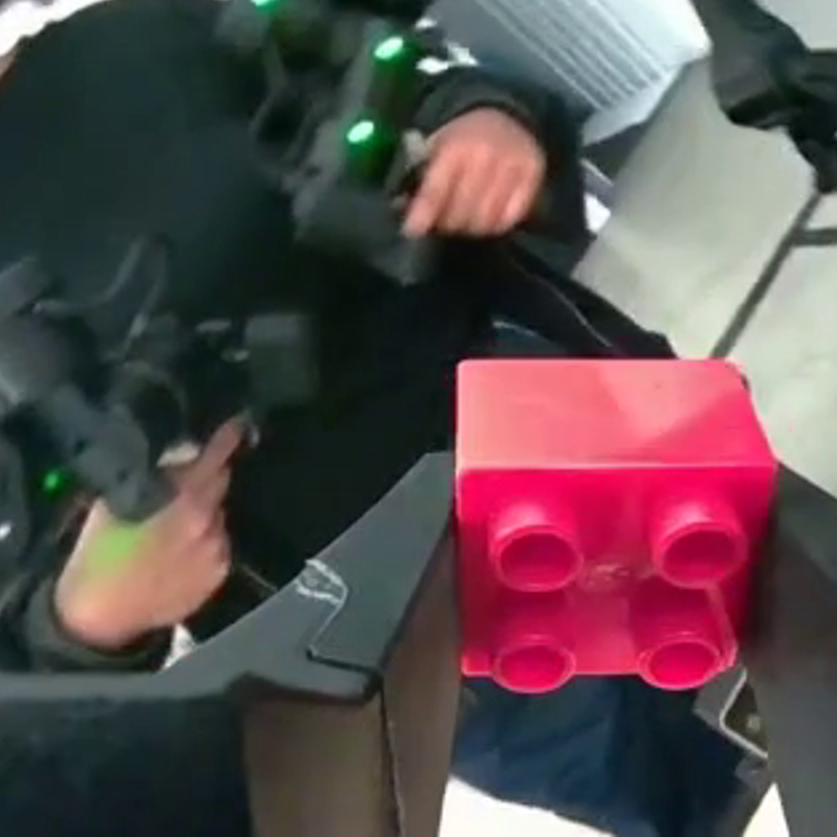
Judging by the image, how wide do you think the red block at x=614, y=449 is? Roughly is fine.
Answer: Somewhere near 3 cm.
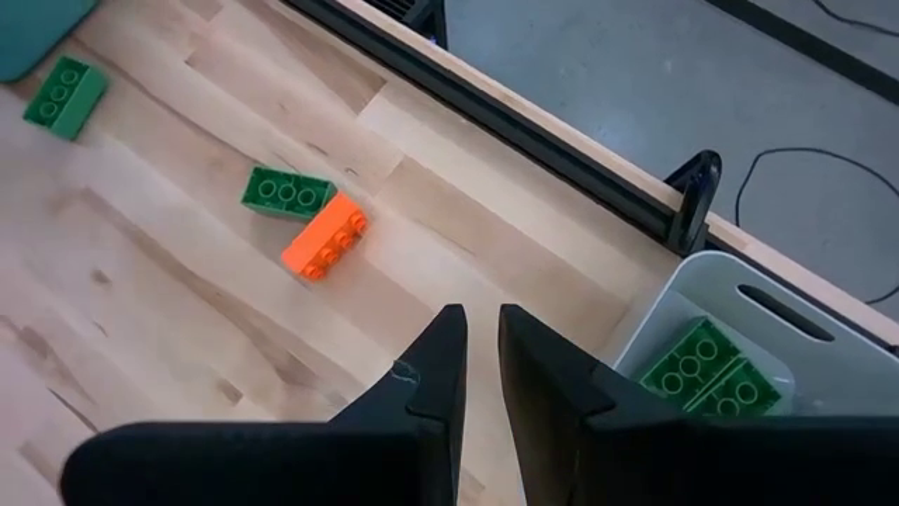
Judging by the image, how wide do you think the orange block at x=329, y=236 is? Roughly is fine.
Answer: Somewhere near 3 cm.
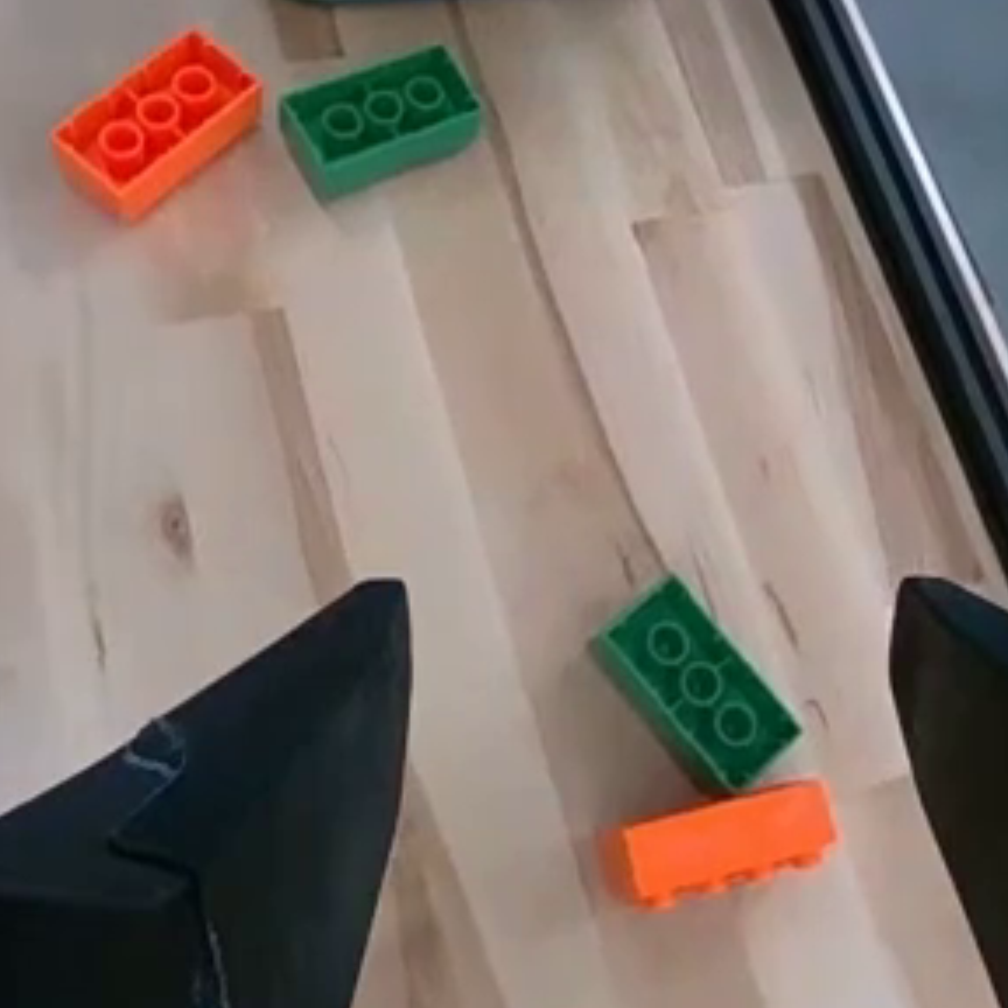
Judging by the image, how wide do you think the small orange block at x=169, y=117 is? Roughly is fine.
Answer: Somewhere near 4 cm.
